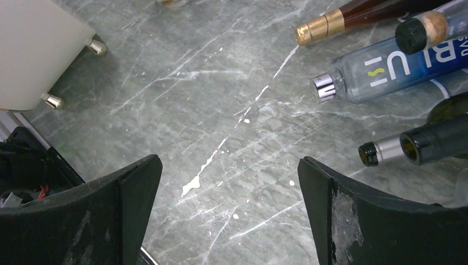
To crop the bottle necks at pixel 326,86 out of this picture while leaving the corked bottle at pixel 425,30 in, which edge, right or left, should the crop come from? left
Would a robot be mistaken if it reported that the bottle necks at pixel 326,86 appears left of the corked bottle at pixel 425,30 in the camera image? no
